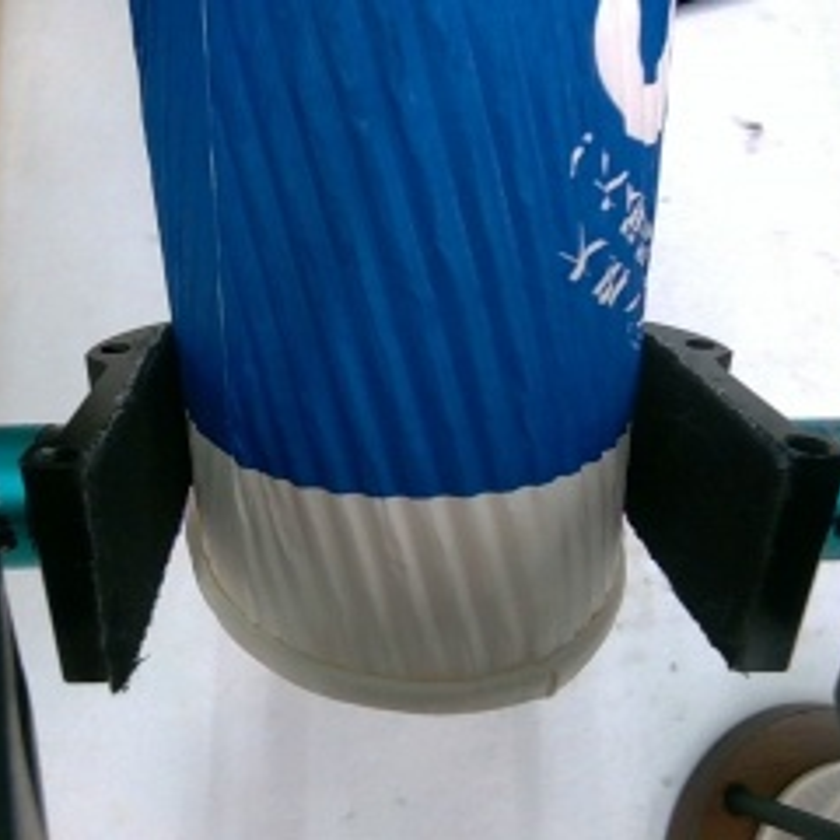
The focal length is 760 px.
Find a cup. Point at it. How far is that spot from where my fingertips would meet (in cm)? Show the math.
Where the fingertips would meet: at (399, 463), depth ≈ 11.2 cm
Cup: at (404, 264), depth ≈ 7.3 cm
Ahead = object depth − fingertip depth = 7.3 − 11.2 = -3.9 cm
Right of the fingertips ≈ -0.3 cm
Down from the fingertips ≈ -2.1 cm
Total distance = √(ahead² + right² + down²) = √((-3.9)² + (-0.3)² + (-2.1)²) = 4.4 cm
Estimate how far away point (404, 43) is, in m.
0.068
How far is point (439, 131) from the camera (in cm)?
6.9
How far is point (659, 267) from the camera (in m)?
0.256
